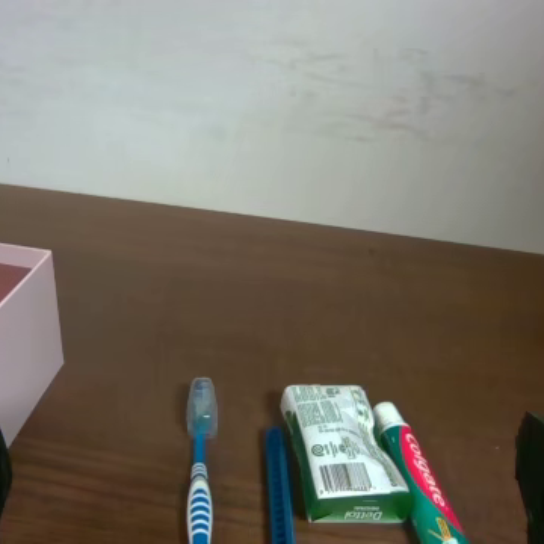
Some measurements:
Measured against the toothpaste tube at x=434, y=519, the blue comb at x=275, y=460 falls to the left in the image.
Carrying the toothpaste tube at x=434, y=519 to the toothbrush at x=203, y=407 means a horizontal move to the left in the frame.
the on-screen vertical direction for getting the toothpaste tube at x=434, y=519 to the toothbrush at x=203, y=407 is up
